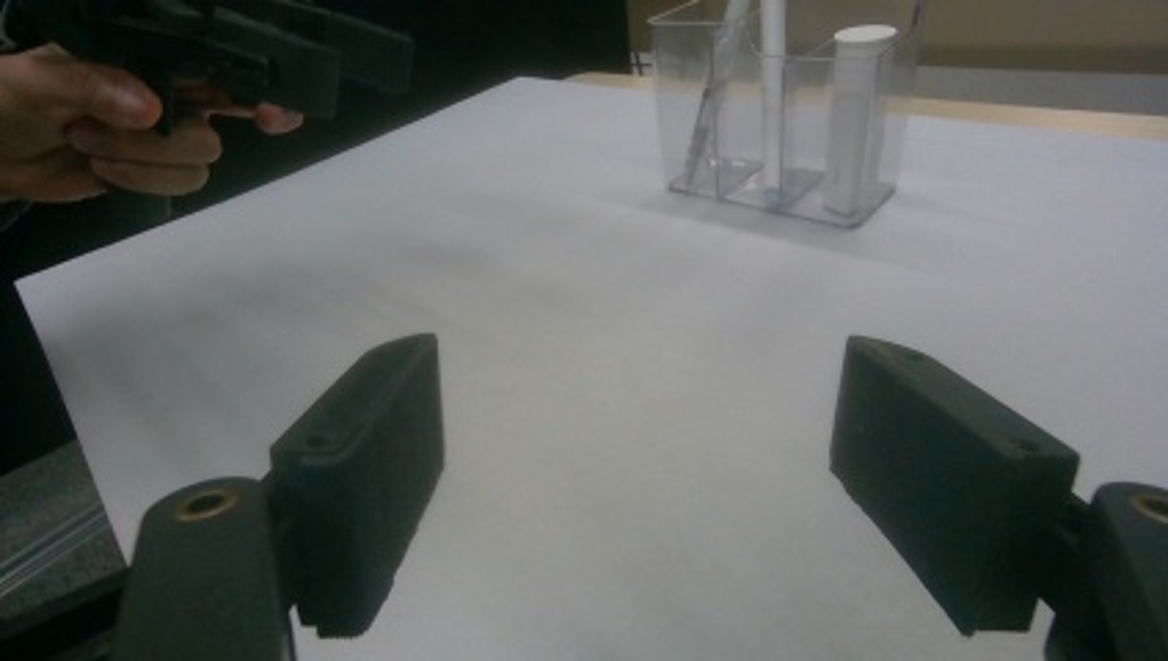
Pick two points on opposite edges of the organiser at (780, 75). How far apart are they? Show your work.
Physical span ≈ 13.0 cm
Edges: (659, 112), (904, 112)
Span in pixels = 904 − 659 = 245 px
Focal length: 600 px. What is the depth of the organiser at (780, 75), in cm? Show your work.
Depth = focal length × physical span ÷ span in pixels = 600 × 13.0 ÷ 245 = 31.8 cm
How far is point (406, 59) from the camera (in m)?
0.27
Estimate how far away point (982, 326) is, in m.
0.24
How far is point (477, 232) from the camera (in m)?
0.39
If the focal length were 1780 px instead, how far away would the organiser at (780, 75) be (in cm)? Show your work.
Depth = focal length × physical span ÷ span in pixels = 1780 × 13.0 ÷ 245 = 94.4 cm
